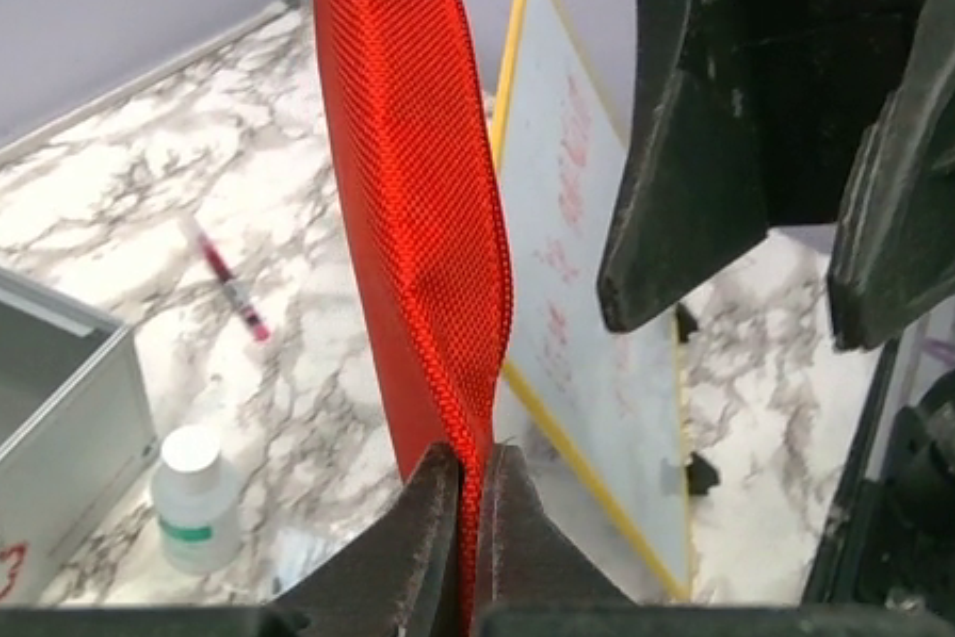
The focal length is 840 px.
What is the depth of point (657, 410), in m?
0.556
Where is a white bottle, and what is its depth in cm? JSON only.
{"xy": [195, 486], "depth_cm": 43.2}
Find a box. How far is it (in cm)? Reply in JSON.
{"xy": [37, 437], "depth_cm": 40.4}
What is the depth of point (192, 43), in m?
0.847
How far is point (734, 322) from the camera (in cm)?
72.5
